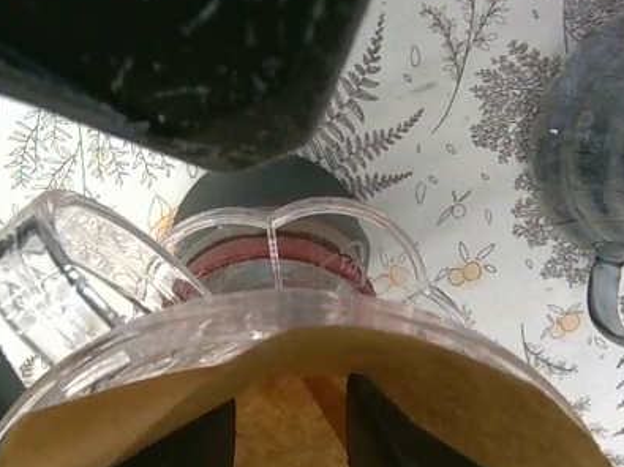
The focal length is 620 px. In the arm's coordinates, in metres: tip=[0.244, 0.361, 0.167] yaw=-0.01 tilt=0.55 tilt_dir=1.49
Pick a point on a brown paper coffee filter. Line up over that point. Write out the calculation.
Brown paper coffee filter: at (511, 429)
Where the gripper would land: (275, 249)
Gap right in the picture ≈ 0.033 m
Gap up in the picture ≈ 0.018 m (measured in the arm's xy plane; from this camera angle, the point appears below the landing spot)
Picture right, in the arm's axes = (cos(yaw), sin(yaw)) = (cos(-0.01), sin(-0.01)) = (1.000, -0.010)
Picture up, in the arm's axes = (-sin(yaw), cos(yaw)) = (0.010, 1.000)
Move = gap right × picture right + gap up × picture up = 0.033 × (1.000, -0.010) + 0.018 × (0.010, 1.000) = (0.033, 0.018) m
Goal = tip + move = (0.244, 0.361) + (0.033, 0.018) = (0.277, 0.379) m
Distance to move = √(0.033² + 0.018²) = 0.038 m
Lined up before the move (within 0.02 m)? 0.038 ≥ 0.02, so no
